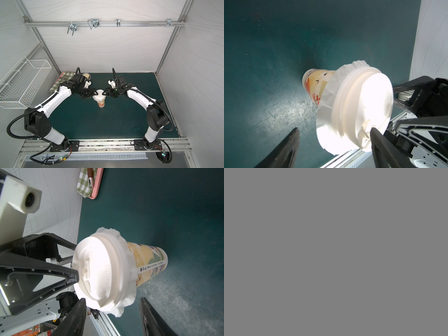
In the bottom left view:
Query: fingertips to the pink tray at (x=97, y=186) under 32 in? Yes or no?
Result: Yes
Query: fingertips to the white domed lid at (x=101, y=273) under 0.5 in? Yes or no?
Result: No
